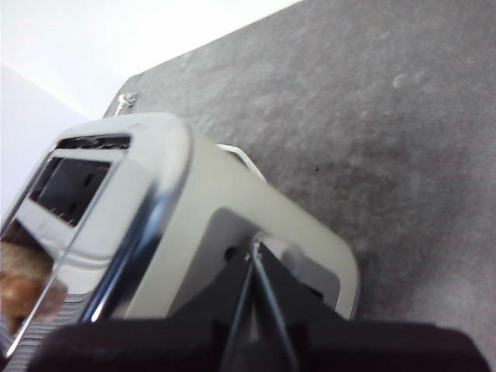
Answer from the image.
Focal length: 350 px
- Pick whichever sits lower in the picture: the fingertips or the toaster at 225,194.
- the fingertips
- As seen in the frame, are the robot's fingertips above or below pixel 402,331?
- above
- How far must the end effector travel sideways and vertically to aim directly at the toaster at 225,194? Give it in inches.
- left: 0.6 in, up: 0.4 in
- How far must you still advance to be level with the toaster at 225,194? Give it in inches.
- 1.7 in
